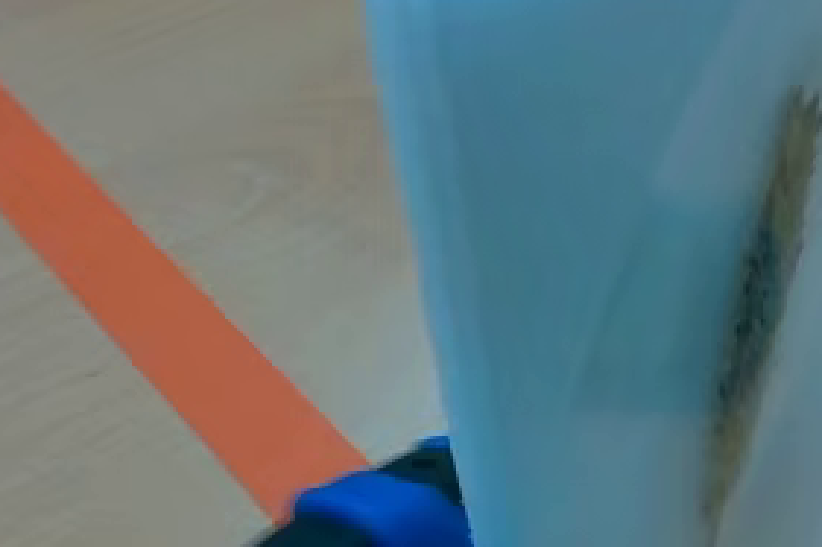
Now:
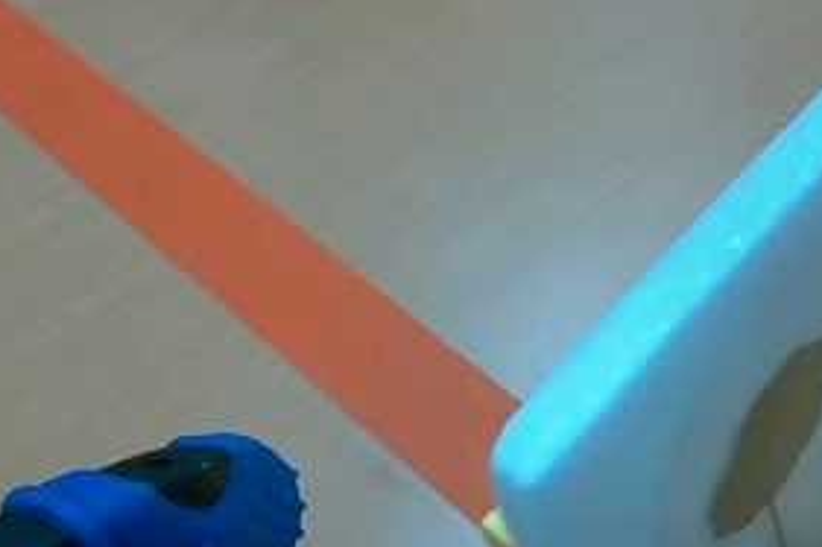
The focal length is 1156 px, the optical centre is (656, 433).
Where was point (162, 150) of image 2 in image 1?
[213, 335]
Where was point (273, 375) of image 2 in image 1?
out of view
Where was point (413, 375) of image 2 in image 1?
out of view
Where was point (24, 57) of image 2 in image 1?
[89, 222]
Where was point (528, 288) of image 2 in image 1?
hidden
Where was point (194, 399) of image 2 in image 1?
out of view
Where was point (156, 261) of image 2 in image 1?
[197, 452]
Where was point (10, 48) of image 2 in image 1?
[75, 211]
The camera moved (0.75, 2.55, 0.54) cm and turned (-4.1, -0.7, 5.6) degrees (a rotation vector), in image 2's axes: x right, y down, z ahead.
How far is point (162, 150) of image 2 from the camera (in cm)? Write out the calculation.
In image 1: (213, 335)
Lens distortion: small
With the camera's turn undone = (213, 335) rotated by (4.1, 0.7, -5.6) degrees = (214, 295)
Shift in y = 295 − 150 = 145 px
Pixels from centre = 295 − 433 = -138 px
Depth = (focal length × move down − pixels from centre × move ahead) / shift = (1156 × 2.55 − (-138) × 0.54) / 145 = (2947.8 − (-74.52)) / 145 = 3022.32 / 145 = 20.8 cm
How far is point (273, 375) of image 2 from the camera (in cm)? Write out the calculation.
In image 1: out of view, so can't triangulate
Depth ≈ 18.0 cm
